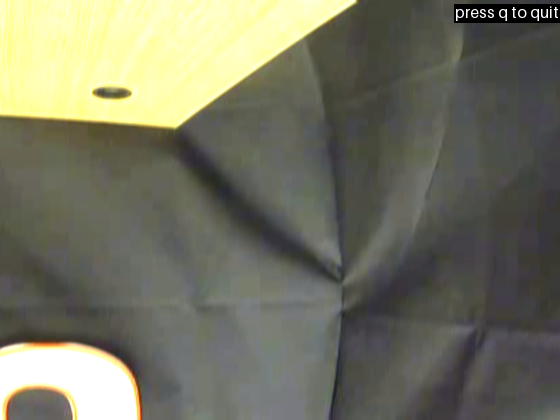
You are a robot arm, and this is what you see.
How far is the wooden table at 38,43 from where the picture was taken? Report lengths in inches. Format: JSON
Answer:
{"answer_in": 14.5}
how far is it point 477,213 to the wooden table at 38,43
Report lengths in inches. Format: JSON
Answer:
{"answer_in": 21.4}
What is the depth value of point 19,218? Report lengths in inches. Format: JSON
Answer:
{"answer_in": 21.2}
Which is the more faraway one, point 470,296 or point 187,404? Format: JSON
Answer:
{"answer": "point 187,404"}
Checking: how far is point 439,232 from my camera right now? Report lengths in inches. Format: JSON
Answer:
{"answer_in": 21.0}
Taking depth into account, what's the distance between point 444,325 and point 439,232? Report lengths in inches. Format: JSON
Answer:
{"answer_in": 5.3}
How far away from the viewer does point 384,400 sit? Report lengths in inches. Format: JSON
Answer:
{"answer_in": 23.2}
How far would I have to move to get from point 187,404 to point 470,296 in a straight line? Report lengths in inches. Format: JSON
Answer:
{"answer_in": 18.3}
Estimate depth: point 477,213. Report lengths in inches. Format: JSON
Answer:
{"answer_in": 19.1}
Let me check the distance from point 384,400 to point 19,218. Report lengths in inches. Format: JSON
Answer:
{"answer_in": 24.7}
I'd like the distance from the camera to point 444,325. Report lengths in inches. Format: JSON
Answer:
{"answer_in": 20.3}
